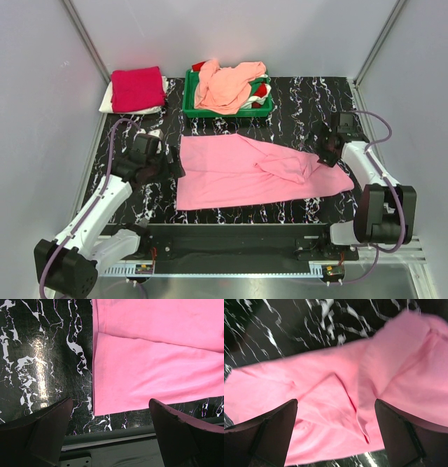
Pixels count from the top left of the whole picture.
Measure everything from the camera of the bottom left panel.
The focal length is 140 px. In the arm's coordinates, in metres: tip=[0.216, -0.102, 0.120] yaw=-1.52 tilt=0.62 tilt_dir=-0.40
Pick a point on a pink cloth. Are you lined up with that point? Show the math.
Pink cloth: at (157, 362)
Where the gripper would land if it went straight down: (94, 377)
Offset right in the picture ≈ 0.131 m
Offset up in the picture ≈ 0.023 m
Picture right, in the arm's axes = (cos(yaw), sin(yaw)) = (cos(-1.52), sin(-1.52)) = (0.051, -0.999)
Picture up, in the arm's axes = (-sin(yaw), cos(yaw)) = (0.999, 0.051)
Move = offset right × picture right + offset up × picture up = 0.131 × (0.051, -0.999) + 0.023 × (0.999, 0.051) = (0.030, -0.130) m
Target = tip + move = (0.216, -0.102) + (0.030, -0.130) = (0.246, -0.232) m
Length of the move = √(0.030² + (-0.130)²) = 0.133 m
Lined up (within 0.02 m)? 0.133 ≥ 0.02, so no
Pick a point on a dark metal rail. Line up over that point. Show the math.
Dark metal rail: at (115, 439)
Where the gripper would land if it went straight down: (94, 377)
Offset right in the picture ≈ 0.049 m
Offset up in the picture ≈ -0.156 m
Picture right, in the arm's axes = (cos(yaw), sin(yaw)) = (cos(-1.52), sin(-1.52)) = (0.051, -0.999)
Picture up, in the arm's axes = (-sin(yaw), cos(yaw)) = (0.999, 0.051)
Move = offset right × picture right + offset up × picture up = 0.049 × (0.051, -0.999) + (-0.156) × (0.999, 0.051) = (-0.153, -0.057) m
Target = tip + move = (0.216, -0.102) + (-0.153, -0.057) = (0.063, -0.159) m
Length of the move = √((-0.153)² + (-0.057)²) = 0.163 m
Lined up already (within 0.02 m)? 0.163 ≥ 0.02, so no
